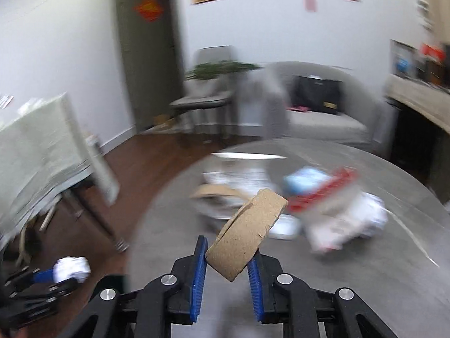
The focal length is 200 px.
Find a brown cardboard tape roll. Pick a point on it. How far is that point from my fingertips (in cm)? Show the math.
Where the fingertips would meet: at (227, 243), depth ≈ 12.9 cm
Brown cardboard tape roll: at (242, 234), depth ≈ 9.6 cm
Forward = object depth - fingertip depth = 9.6 - 12.9 = -3.3 cm
Right of the fingertips ≈ 0.7 cm
Down from the fingertips ≈ -1.4 cm
Distance = √(forward² + right² + down²) = √((-3.3)² + 0.7² + (-1.4)²) = 3.7 cm
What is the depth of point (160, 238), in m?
0.23
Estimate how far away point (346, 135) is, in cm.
94.6
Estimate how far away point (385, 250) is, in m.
0.17
